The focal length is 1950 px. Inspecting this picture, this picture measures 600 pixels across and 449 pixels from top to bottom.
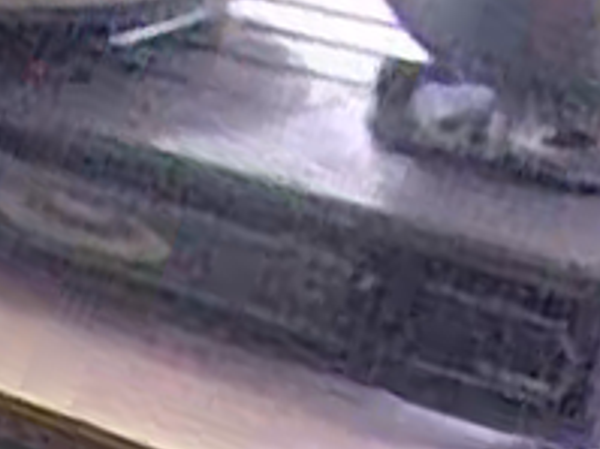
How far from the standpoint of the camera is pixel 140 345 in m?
1.15

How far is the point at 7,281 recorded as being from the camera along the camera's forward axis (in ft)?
3.94

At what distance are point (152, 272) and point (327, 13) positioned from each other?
1.006ft

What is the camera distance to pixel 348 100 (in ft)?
4.09

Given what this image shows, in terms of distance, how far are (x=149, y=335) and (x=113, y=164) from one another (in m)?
0.10

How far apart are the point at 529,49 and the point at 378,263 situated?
0.600 ft

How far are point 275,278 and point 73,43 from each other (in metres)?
0.23

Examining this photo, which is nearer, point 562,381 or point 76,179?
point 562,381

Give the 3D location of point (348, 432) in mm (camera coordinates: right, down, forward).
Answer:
(27, 116, 1093)

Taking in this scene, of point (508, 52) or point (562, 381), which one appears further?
point (508, 52)

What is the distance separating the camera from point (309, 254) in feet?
3.50

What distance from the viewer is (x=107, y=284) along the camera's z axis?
1.16m

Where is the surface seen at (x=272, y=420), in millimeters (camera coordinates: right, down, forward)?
(-15, 111, 1109)

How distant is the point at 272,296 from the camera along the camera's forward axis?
3.574 feet

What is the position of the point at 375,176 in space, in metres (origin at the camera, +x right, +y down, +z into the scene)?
(0.041, -0.026, 1.066)

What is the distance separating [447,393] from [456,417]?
0.01m

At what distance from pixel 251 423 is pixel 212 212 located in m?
0.12

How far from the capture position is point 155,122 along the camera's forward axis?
1.19 meters

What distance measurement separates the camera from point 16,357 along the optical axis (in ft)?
3.88

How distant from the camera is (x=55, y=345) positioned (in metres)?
1.18
